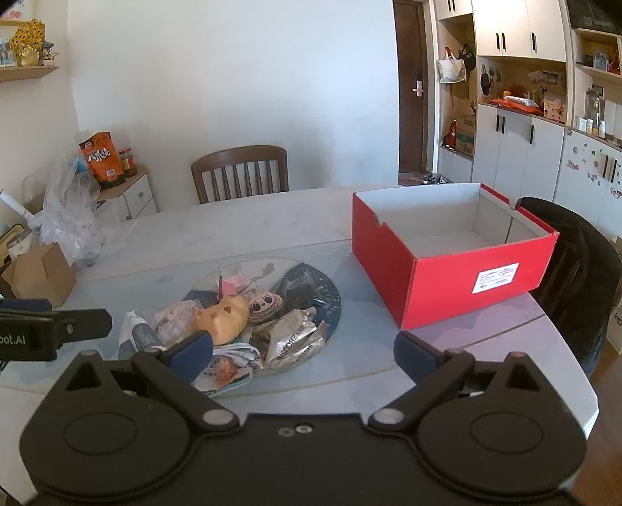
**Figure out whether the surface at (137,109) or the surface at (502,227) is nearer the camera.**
the surface at (502,227)

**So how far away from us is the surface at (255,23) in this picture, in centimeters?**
approx. 93.8 centimeters

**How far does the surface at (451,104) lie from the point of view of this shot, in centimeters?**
approx. 250.0 centimeters

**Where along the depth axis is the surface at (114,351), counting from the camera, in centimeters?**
approx. 34.3 centimeters

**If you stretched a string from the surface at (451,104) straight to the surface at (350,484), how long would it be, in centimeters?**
approx. 342.9 centimeters

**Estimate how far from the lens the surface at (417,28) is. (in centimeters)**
approx. 215.6 centimeters

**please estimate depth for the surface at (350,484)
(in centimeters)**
approx. 3.8 centimeters

